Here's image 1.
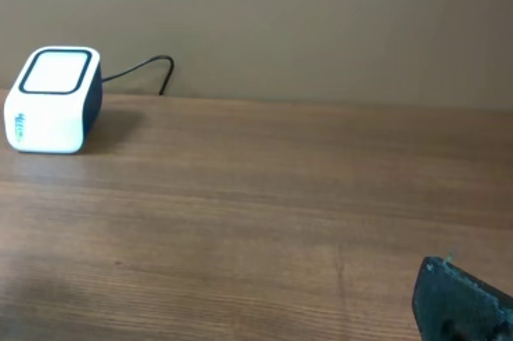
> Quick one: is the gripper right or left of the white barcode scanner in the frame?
right
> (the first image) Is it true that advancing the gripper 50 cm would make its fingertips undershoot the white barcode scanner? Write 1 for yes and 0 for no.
0
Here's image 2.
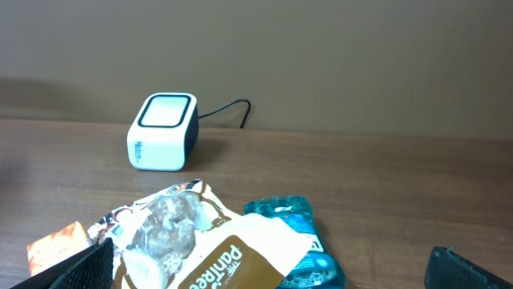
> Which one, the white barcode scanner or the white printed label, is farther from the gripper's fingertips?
white barcode scanner
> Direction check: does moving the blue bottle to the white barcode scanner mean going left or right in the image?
left
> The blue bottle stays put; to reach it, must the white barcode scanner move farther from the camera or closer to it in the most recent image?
closer
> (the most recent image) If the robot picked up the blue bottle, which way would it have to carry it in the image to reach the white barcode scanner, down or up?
up
